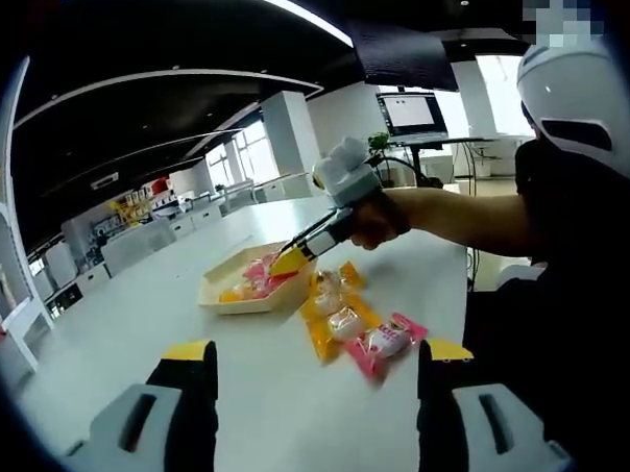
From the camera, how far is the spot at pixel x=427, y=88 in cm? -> The spot at pixel x=427, y=88 sits about 73.6 centimetres away.
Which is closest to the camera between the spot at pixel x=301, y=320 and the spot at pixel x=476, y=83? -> Looks like the spot at pixel x=301, y=320.
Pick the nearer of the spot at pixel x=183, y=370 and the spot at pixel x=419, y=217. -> The spot at pixel x=183, y=370 is nearer the lens.
